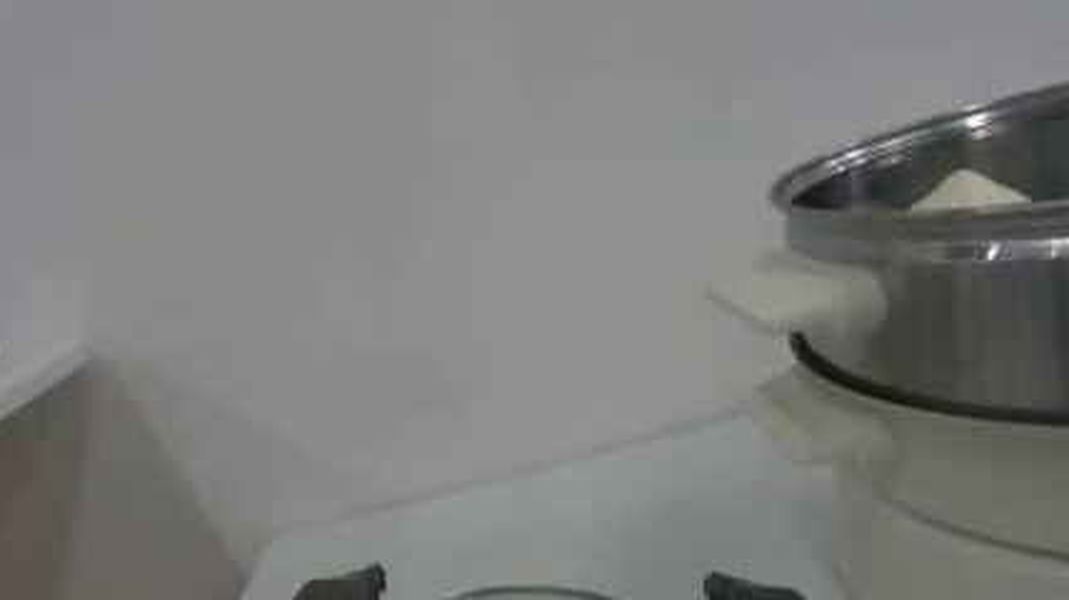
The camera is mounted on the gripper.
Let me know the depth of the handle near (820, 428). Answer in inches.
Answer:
about 14 in
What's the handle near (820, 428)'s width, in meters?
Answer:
about 0.03 m
